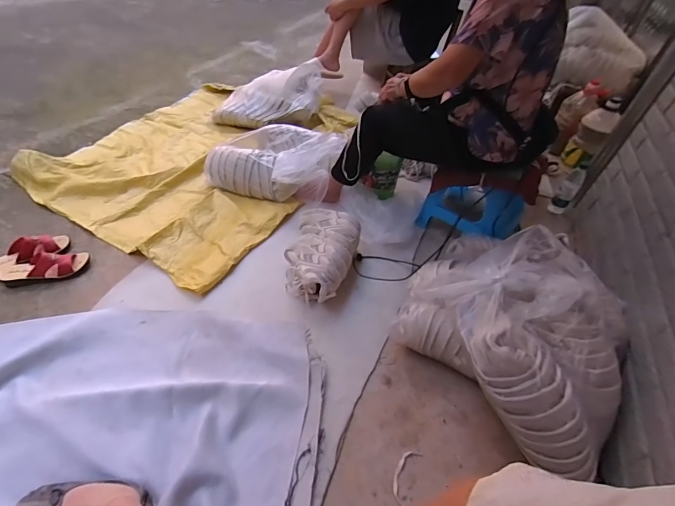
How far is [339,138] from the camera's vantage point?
146.4 centimetres

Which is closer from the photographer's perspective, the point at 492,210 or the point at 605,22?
the point at 492,210

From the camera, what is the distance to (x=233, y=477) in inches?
30.70

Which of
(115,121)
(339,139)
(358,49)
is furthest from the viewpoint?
(358,49)

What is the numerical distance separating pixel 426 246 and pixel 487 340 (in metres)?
0.684

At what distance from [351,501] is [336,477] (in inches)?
2.06

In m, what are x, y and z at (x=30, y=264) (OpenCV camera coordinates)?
(-0.937, 0.035, 1.112)

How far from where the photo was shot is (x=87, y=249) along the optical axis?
1231 millimetres

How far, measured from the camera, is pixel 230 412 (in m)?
0.861

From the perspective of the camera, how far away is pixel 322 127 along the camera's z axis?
6.264 ft

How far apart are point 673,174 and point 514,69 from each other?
57.8 cm

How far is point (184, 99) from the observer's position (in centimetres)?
210.5

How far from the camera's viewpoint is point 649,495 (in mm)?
211

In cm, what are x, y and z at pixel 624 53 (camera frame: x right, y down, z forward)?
(152.4, -106.6, 209.9)

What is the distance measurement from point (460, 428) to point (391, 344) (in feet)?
0.880

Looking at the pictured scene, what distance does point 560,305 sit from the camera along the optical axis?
0.877 meters

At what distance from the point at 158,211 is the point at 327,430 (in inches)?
38.85

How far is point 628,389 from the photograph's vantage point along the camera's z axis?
3.076 feet

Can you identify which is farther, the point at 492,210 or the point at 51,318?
the point at 492,210

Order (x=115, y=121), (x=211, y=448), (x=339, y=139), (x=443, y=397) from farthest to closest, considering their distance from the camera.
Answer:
1. (x=115, y=121)
2. (x=339, y=139)
3. (x=443, y=397)
4. (x=211, y=448)

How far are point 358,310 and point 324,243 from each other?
22.9 centimetres

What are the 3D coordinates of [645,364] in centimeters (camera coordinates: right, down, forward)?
(71.0, 25.9, 91.3)

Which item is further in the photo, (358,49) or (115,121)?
(358,49)
